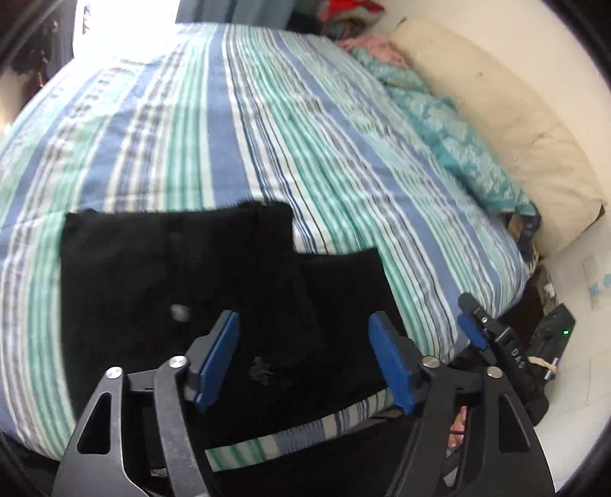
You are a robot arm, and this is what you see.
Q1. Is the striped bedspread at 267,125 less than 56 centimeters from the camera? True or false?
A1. true

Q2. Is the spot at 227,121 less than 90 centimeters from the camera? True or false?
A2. true

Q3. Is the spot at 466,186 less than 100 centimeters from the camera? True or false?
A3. true

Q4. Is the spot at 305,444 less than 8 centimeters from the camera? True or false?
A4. false

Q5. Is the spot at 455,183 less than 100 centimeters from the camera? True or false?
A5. true

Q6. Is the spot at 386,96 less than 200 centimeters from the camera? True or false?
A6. true

